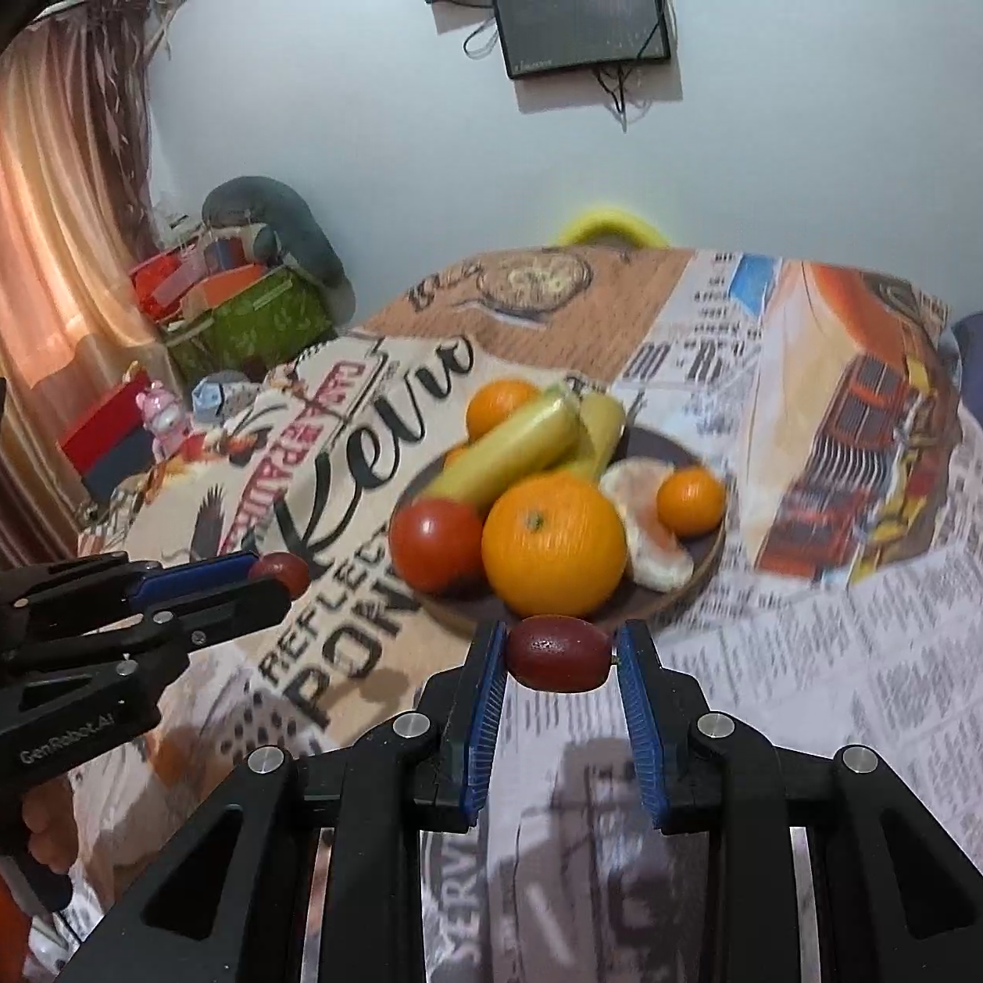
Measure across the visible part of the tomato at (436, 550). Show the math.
True size ≈ 4.7 cm
Edge pixels: (436, 498), (436, 595)
Apparent size = 595 − 498 = 97 px
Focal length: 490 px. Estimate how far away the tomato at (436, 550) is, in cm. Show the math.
Depth = focal length × true size ÷ apparent size = 490 × 4.7 ÷ 97 = 23.7 cm
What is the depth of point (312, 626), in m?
0.253
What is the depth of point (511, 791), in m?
0.180
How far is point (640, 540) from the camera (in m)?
0.234
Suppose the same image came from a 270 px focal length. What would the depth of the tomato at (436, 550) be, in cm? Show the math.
Depth = focal length × true size ÷ apparent size = 270 × 4.7 ÷ 97 = 13.1 cm
